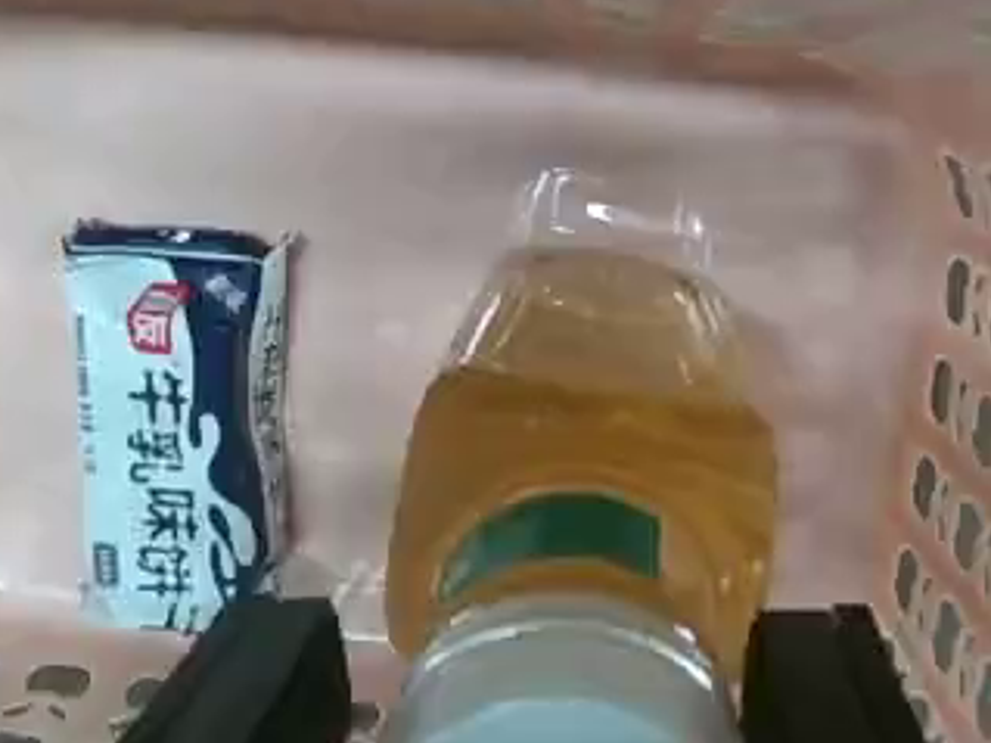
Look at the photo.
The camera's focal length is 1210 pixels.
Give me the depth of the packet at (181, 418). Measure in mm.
Close to 256 millimeters.
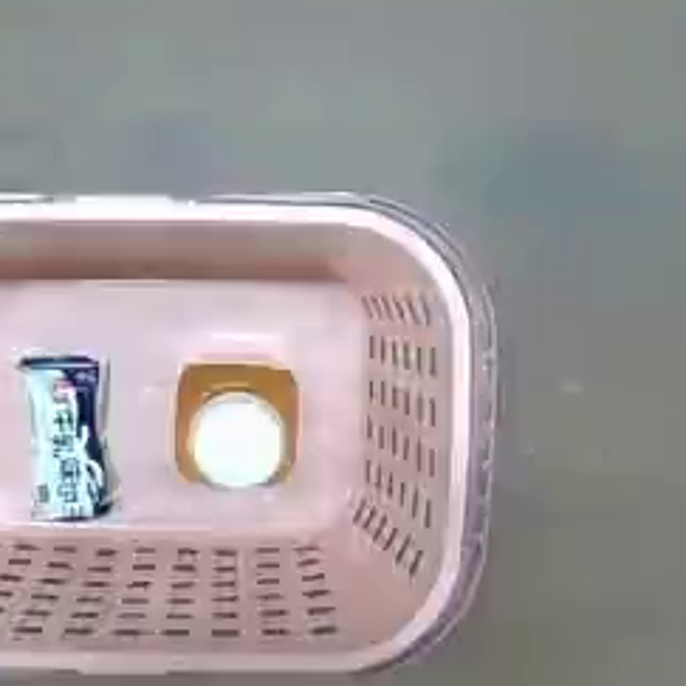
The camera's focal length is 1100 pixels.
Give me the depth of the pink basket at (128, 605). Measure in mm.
Close to 526 millimeters.
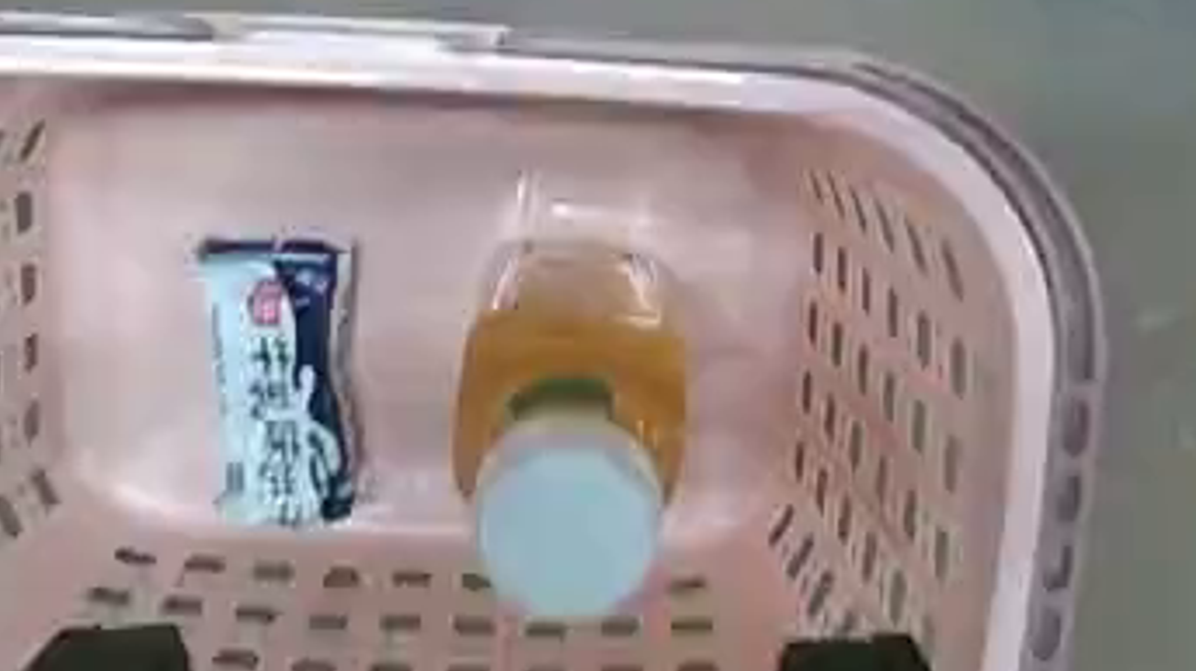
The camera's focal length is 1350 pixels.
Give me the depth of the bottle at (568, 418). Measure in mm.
Close to 288 millimeters.
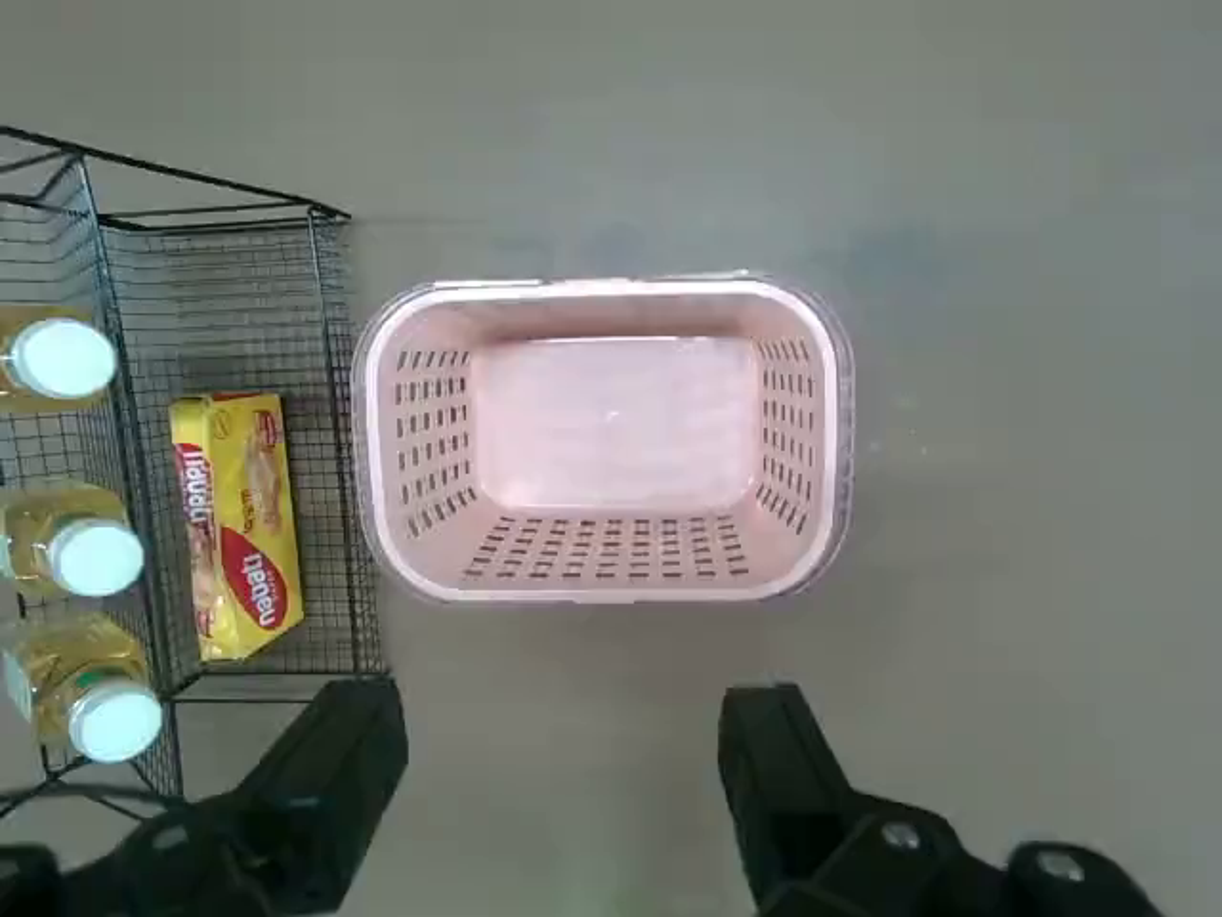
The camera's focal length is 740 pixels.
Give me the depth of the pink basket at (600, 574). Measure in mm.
Close to 494 millimeters.
